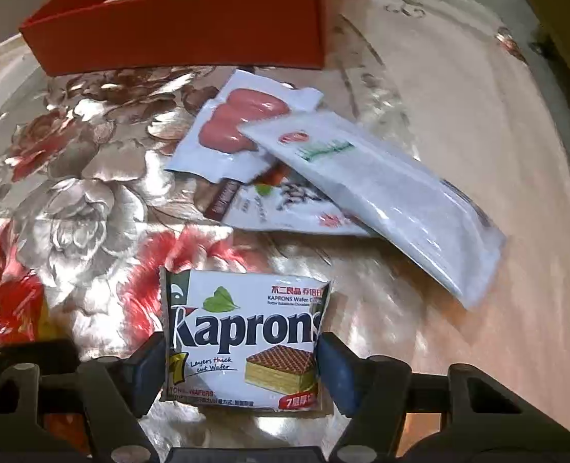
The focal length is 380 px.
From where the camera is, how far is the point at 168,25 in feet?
0.811

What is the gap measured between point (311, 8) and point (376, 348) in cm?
20.3

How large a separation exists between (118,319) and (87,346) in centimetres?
2.3

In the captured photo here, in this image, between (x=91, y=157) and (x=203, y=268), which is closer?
(x=203, y=268)

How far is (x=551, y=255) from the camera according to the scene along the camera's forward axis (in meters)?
0.172

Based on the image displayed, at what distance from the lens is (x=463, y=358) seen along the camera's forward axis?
6.02 inches

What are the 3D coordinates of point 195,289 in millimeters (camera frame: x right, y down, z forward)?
(-33, 21, 138)

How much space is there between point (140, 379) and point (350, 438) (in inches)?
2.39

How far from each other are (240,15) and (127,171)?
0.429 ft

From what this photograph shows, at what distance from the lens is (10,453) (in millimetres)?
42

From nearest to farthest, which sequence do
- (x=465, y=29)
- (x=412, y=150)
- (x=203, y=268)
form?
(x=203, y=268) → (x=412, y=150) → (x=465, y=29)

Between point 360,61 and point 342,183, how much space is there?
6.00 inches

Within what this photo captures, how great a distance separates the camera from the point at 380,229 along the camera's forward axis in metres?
0.149

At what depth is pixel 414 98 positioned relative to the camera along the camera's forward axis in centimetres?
23.7

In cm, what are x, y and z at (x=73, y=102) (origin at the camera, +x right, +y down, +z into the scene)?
(-17.8, -11.5, 28.0)

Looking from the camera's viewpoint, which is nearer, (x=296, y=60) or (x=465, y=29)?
(x=296, y=60)

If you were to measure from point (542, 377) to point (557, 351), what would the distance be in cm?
1.6

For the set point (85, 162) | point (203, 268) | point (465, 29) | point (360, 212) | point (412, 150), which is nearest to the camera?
point (360, 212)

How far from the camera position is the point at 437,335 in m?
0.160

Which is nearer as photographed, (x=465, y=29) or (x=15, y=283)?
(x=15, y=283)

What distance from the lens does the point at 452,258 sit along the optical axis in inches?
5.37

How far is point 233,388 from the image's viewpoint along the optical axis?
0.123 meters

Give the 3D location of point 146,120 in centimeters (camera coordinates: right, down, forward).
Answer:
(-9.6, -8.0, 25.1)
